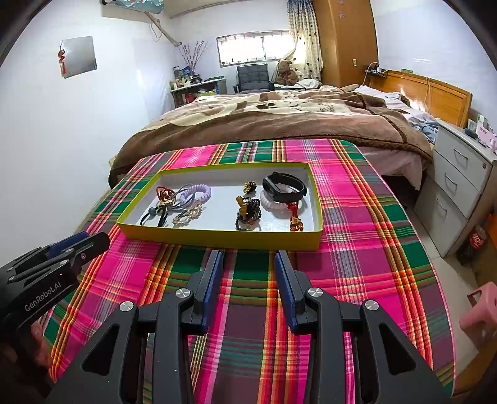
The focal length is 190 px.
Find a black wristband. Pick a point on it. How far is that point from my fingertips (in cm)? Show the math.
Where the fingertips would meet: pixel (248, 261), depth ≈ 12.9 cm
Black wristband: pixel (270, 183), depth ≈ 26.5 cm
Forward = object depth - fingertip depth = 26.5 - 12.9 = 13.6 cm
Right of the fingertips ≈ 3.1 cm
Down from the fingertips ≈ -7.2 cm
Straight-line distance = √(forward² + right² + down²) = √(13.6² + 3.1² + (-7.2)²) = 15.7 cm
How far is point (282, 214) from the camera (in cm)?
25.1
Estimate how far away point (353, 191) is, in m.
0.27
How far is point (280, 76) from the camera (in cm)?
221.4
